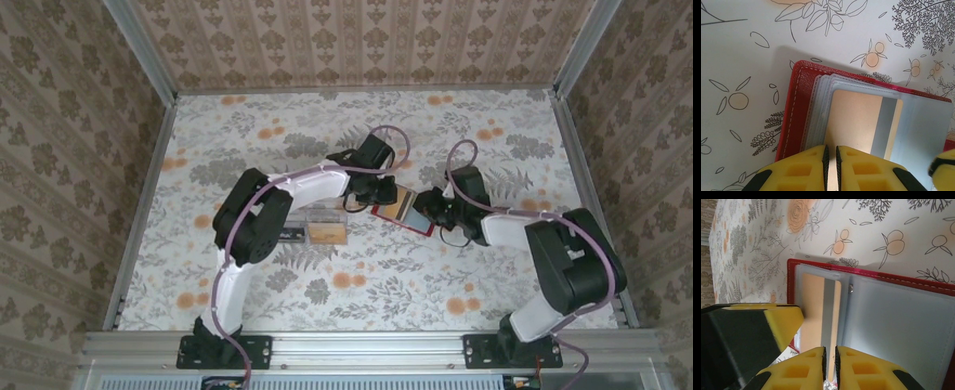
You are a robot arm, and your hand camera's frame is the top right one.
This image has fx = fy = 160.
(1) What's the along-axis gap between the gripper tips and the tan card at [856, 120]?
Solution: 0.5 in along the approach axis.
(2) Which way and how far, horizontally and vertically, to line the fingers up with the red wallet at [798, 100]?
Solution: About 0.7 in to the left and 1.3 in up.
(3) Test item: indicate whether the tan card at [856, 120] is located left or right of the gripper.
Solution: Right, judging by the image.
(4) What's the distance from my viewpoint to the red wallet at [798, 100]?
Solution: I'd estimate 3.3 in.
